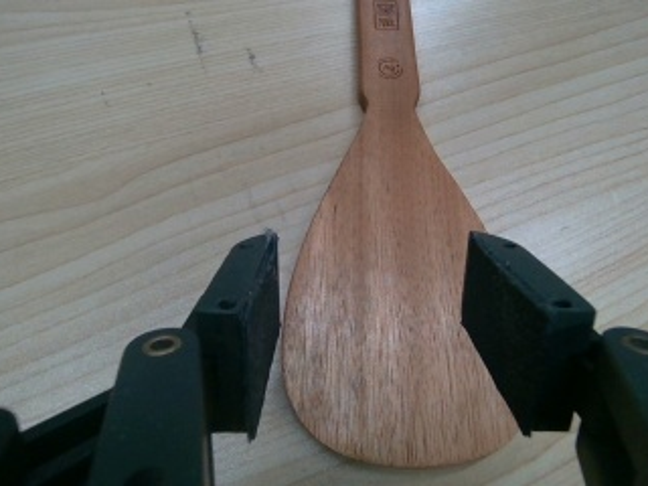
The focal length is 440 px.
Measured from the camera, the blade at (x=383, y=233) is 148 millimetres away.
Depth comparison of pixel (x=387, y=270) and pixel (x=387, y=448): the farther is pixel (x=387, y=270).
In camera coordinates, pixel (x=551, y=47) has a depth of 205 millimetres.
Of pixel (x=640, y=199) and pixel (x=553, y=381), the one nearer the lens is pixel (x=553, y=381).
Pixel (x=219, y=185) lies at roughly 165 millimetres from the camera.
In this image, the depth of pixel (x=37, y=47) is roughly 192 millimetres.
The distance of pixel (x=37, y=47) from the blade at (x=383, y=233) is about 173 millimetres.
